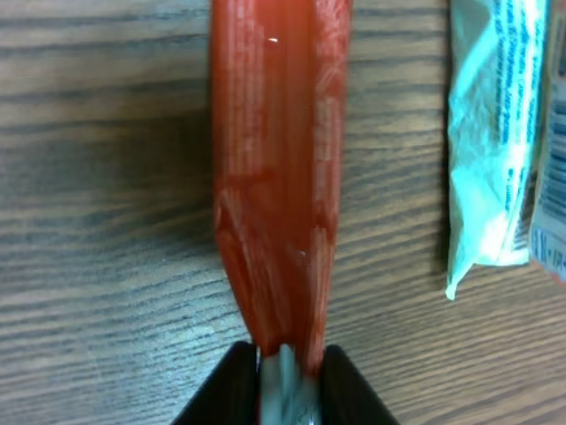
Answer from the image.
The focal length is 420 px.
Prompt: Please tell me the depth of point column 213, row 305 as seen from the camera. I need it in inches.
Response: 4.7

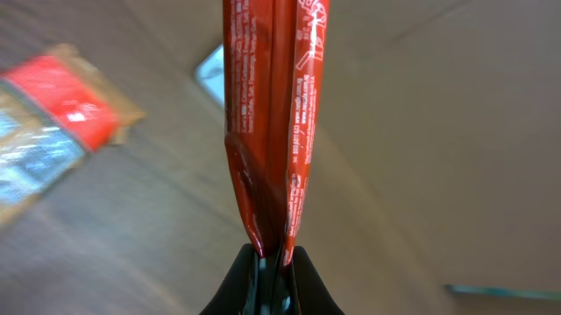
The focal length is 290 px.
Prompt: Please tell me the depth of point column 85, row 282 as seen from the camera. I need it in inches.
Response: 9.1

